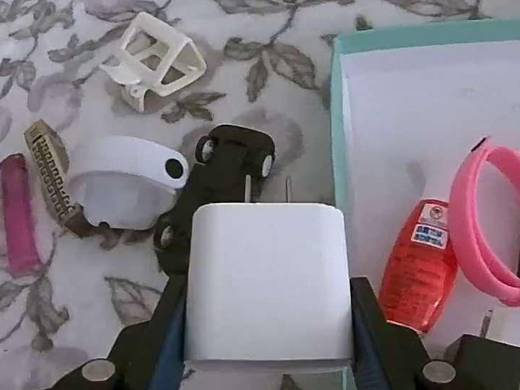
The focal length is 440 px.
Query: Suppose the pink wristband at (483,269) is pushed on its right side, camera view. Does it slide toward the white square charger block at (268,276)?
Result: yes
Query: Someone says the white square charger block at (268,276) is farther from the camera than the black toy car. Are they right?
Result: no
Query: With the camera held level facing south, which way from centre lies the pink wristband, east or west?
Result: west
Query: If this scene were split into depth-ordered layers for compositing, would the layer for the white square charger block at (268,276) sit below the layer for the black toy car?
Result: no
